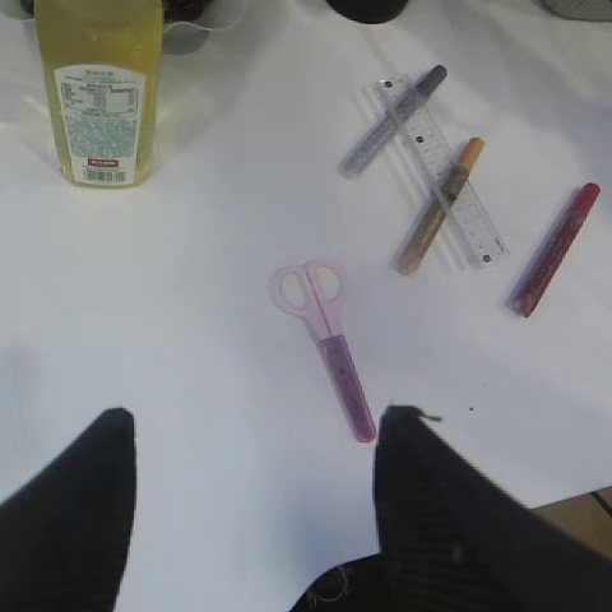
Which direction, left or right, aligns the end effector with the bottle?
Left.
How much approach distance remains between the fingertips and the bottle? Round it. Spell it out.
Twenty-four centimetres.
